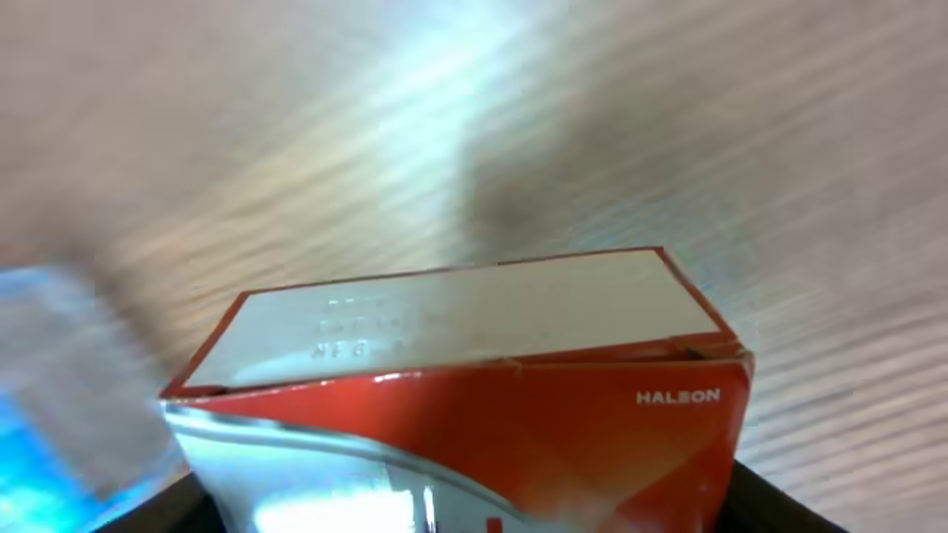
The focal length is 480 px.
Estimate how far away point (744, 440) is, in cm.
20.5
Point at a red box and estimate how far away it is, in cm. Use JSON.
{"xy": [489, 400], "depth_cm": 5.7}
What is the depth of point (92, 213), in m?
0.202
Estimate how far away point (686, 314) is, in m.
0.063
